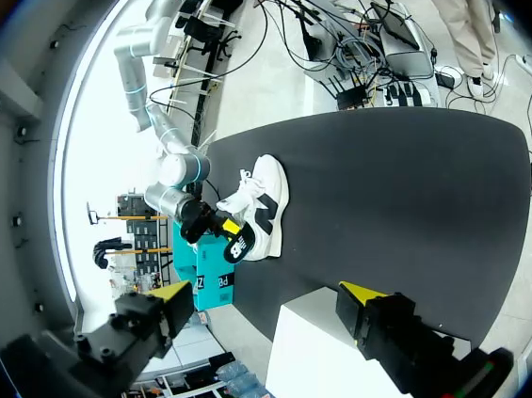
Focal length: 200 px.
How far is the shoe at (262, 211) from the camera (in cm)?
54.5
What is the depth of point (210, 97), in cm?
297.5
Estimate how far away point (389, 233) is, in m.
0.313
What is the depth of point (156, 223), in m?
2.738
